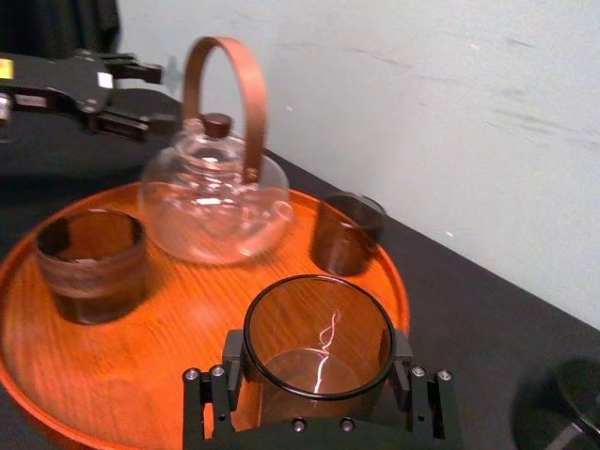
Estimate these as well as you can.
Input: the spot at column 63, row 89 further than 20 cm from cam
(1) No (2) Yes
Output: (2)
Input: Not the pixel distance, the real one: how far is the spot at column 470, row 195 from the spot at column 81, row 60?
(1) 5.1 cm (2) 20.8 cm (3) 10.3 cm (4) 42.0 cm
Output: (4)
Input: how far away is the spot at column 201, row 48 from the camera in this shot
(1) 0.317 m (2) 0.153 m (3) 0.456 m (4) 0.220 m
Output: (1)
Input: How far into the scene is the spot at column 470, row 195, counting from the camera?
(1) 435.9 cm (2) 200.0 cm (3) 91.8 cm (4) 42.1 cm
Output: (4)
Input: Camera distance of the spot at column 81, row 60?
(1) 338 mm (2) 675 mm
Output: (1)
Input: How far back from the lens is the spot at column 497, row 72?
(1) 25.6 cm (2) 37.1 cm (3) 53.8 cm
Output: (2)
